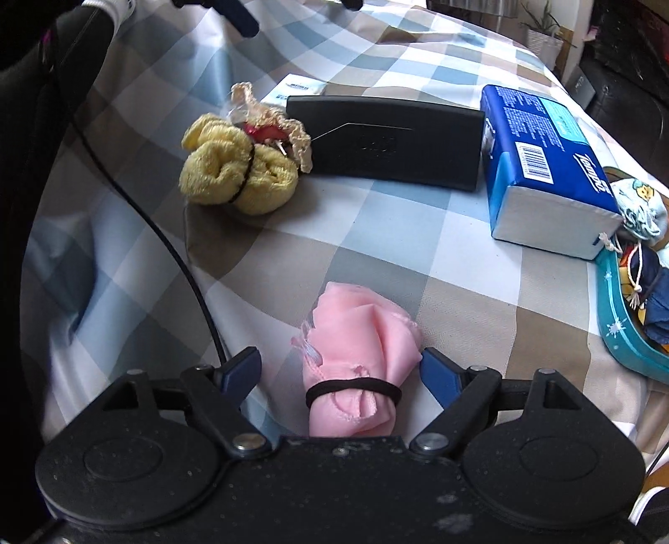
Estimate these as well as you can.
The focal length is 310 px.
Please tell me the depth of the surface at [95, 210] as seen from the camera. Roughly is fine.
22 centimeters
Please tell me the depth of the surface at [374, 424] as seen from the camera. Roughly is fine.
12 centimeters
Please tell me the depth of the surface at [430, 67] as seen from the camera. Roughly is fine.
37 centimeters
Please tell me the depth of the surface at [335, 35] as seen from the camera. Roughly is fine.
42 centimeters
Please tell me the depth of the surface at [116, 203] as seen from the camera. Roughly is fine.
23 centimeters
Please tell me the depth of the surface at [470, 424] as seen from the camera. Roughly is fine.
6 centimeters
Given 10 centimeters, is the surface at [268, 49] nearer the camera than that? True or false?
false
